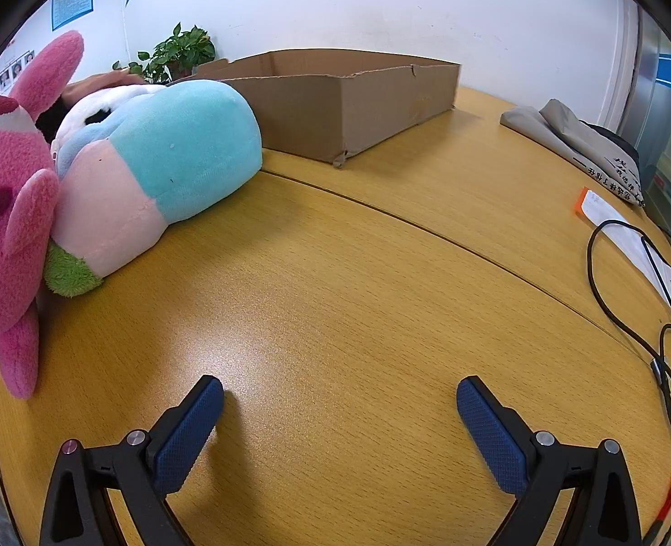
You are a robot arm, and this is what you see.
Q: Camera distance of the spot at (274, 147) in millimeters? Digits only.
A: 256
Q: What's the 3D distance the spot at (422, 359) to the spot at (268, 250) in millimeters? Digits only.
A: 105
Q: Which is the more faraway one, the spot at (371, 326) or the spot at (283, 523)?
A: spot at (371, 326)
